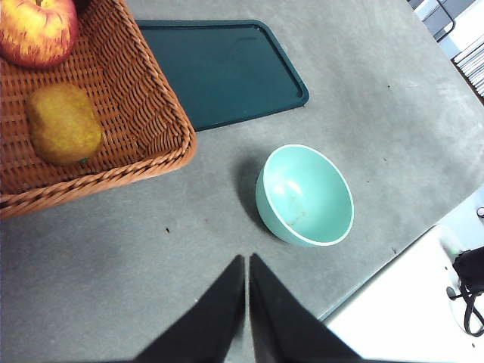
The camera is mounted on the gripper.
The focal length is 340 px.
To drag the red-and-yellow apple at x=39, y=30 toward the middle of the image, which side of it do you hold, right or left? right
Hooking the brown basket at x=150, y=141 and towing it leftward across the picture would take it which way, toward the centre or away from the centre? away from the centre
